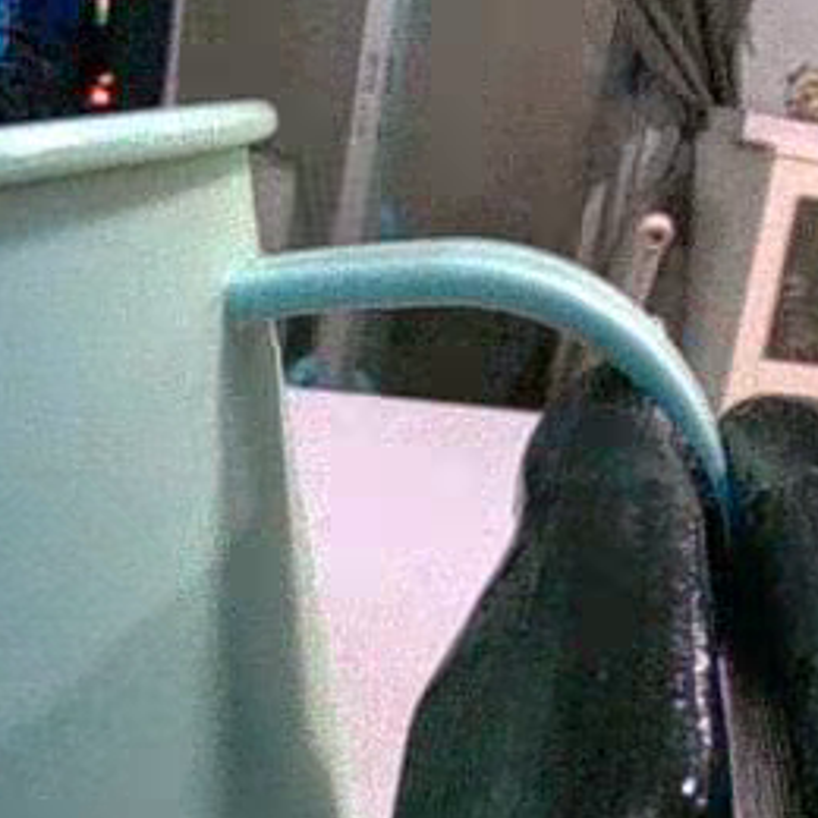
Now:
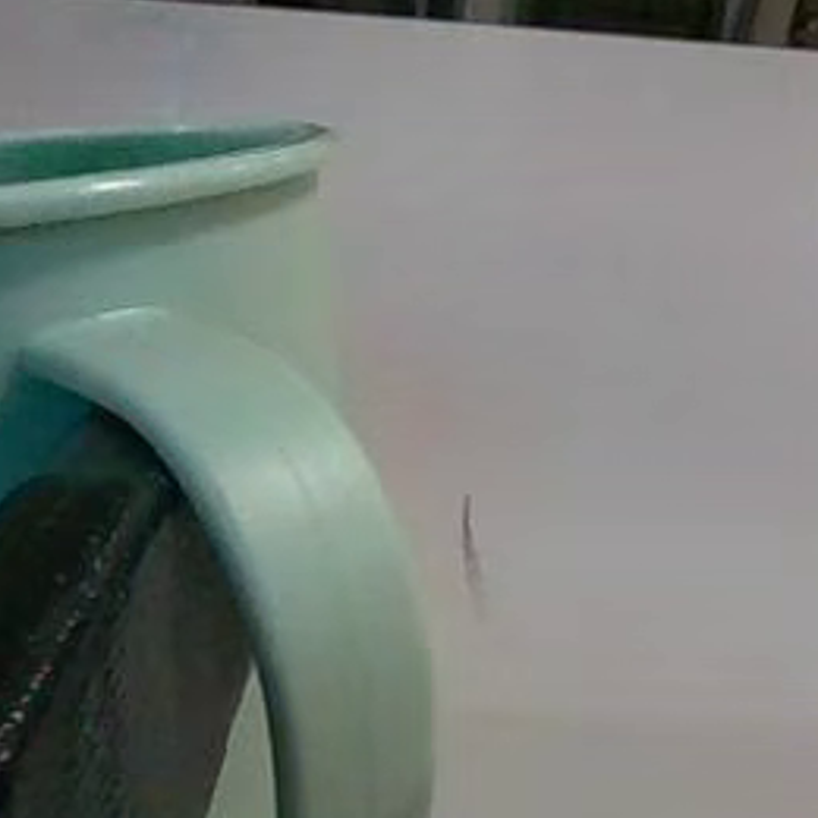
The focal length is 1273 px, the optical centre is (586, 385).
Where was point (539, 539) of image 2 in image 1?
out of view
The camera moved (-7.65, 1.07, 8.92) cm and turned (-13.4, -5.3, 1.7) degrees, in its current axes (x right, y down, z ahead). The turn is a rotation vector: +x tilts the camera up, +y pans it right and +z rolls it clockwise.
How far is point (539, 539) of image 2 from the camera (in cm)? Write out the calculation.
In image 1: out of view, so can't triangulate
Estimated depth ≈ 20.5 cm
